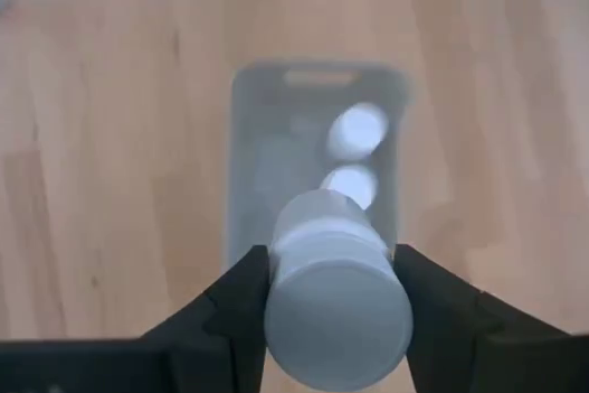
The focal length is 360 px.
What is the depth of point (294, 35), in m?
0.349
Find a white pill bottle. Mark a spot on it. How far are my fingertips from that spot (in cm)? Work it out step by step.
Where the fingertips would meet: pixel (323, 260), depth ≈ 10.9 cm
White pill bottle: pixel (339, 311), depth ≈ 8.3 cm
Ahead = object depth - fingertip depth = 8.3 - 10.9 = -2.6 cm
Right of the fingertips ≈ 0.1 cm
Down from the fingertips ≈ 0.7 cm
Straight-line distance = √(ahead² + right² + down²) = √((-2.6)² + 0.1² + 0.7²) = 2.7 cm
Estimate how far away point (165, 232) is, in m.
0.335
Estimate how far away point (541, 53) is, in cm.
36.4
